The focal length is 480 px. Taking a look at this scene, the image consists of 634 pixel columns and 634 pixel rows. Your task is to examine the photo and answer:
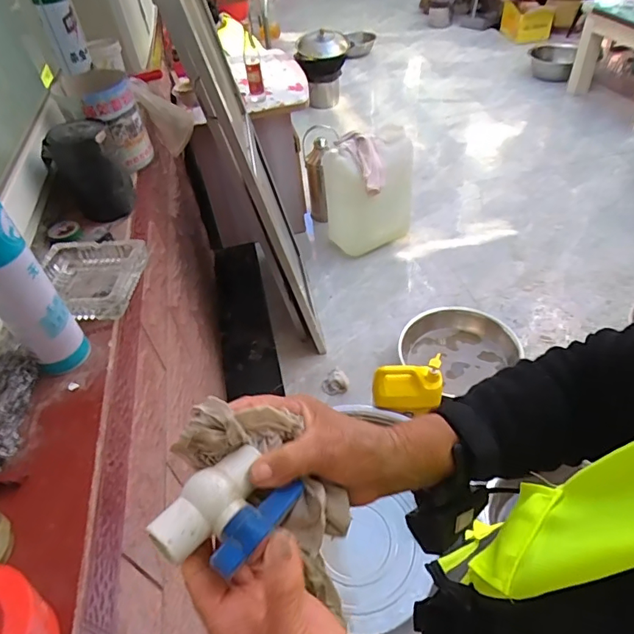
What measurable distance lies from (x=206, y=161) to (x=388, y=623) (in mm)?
1836

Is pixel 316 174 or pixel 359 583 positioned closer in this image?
pixel 359 583

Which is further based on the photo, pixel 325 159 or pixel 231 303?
pixel 231 303

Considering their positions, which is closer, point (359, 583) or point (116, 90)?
point (116, 90)

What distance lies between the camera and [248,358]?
6.107 ft

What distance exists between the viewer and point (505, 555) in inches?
11.70

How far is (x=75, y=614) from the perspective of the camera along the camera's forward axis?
16.42 inches

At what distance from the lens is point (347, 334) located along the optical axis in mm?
1882

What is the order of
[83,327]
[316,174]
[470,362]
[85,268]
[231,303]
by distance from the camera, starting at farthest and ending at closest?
[231,303], [316,174], [470,362], [85,268], [83,327]

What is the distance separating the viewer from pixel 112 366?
62.5 cm

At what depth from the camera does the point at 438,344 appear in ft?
5.956

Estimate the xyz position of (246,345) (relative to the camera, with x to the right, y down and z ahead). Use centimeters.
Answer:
(-27.8, 11.2, 189.1)

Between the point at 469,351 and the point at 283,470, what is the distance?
5.144 ft

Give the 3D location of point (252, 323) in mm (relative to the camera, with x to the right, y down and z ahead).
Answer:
(-351, 35, 2614)

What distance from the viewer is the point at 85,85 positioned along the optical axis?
3.124ft

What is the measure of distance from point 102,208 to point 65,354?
0.357 m

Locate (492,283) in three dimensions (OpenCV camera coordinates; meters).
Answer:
(0.780, -0.150, 2.124)

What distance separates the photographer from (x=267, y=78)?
95.10 inches

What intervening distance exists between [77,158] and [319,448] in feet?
2.323

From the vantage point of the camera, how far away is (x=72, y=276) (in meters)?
0.743

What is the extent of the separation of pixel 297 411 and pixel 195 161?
6.970 ft

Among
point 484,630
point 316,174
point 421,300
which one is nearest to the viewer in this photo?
point 484,630

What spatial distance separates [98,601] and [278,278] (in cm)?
131.5
